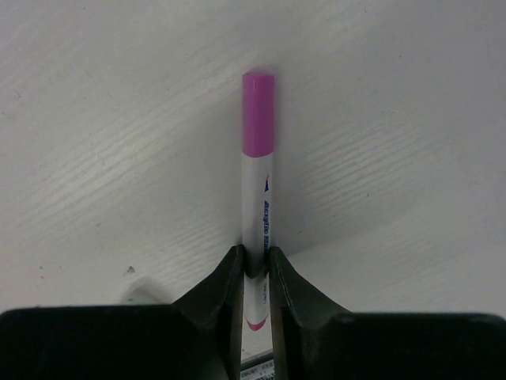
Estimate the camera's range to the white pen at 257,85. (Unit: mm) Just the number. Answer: 115
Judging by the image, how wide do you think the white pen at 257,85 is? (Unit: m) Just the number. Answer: 0.013
